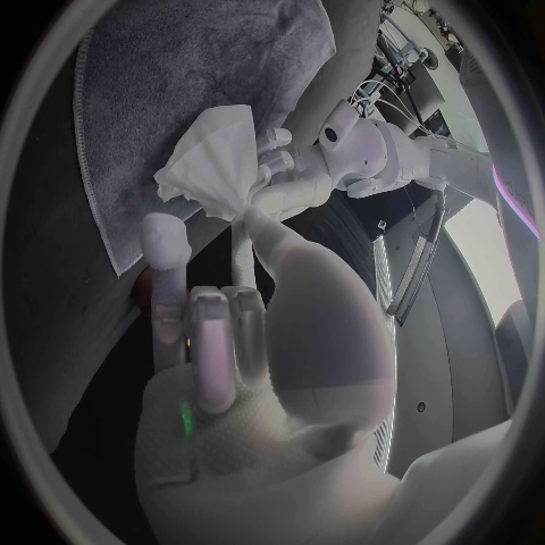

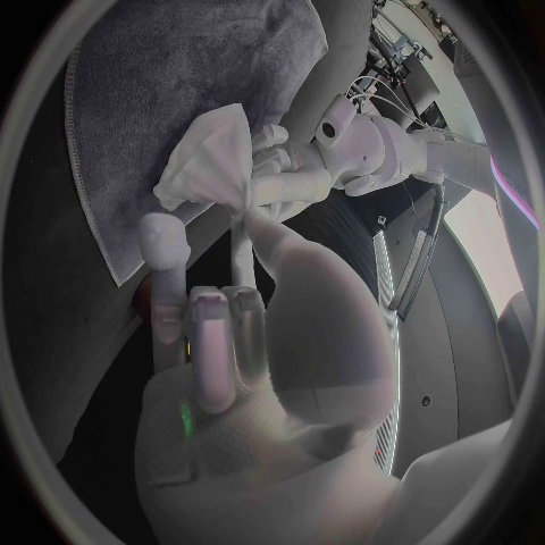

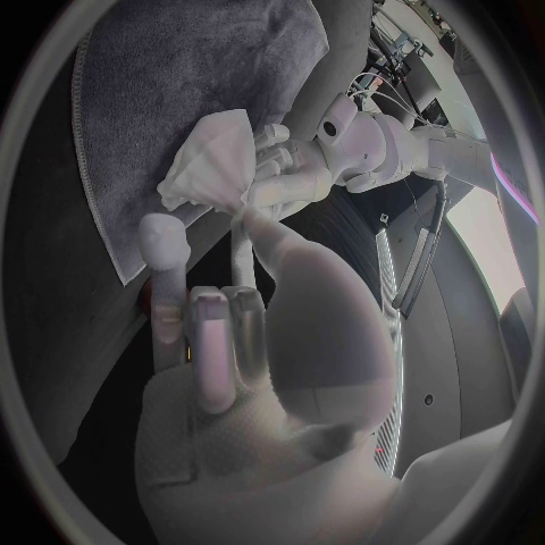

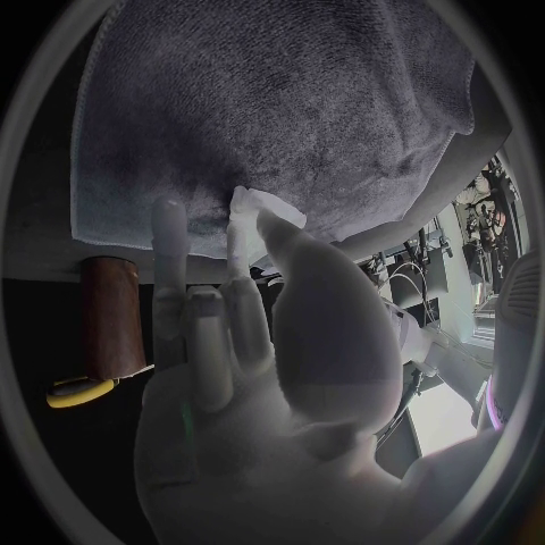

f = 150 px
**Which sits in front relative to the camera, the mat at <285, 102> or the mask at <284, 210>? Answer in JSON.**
{"result": "mat"}

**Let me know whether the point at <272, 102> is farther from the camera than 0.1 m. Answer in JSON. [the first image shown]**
{"result": true}

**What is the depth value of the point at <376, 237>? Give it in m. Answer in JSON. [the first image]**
{"result_m": 2.28}

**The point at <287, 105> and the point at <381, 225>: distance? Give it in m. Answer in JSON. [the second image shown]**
{"result_m": 2.78}

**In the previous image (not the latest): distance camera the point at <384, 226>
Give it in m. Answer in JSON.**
{"result_m": 2.17}

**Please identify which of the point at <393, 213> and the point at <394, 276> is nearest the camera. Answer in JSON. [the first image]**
{"result": "point at <394, 276>"}

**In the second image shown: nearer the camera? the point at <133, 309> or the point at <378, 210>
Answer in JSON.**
{"result": "point at <133, 309>"}

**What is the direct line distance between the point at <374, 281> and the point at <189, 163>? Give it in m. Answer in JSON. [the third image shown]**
{"result_m": 2.15}

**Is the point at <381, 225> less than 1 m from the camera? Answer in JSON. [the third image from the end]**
{"result": false}

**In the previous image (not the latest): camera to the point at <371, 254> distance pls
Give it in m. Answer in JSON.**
{"result_m": 1.93}

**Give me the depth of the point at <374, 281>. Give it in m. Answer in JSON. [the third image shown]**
{"result_m": 1.70}

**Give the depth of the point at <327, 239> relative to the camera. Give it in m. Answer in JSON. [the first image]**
{"result_m": 1.54}

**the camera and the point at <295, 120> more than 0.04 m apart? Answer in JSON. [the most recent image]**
{"result": true}

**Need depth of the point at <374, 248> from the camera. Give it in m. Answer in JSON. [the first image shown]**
{"result_m": 2.27}

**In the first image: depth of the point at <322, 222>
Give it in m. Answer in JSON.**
{"result_m": 1.61}

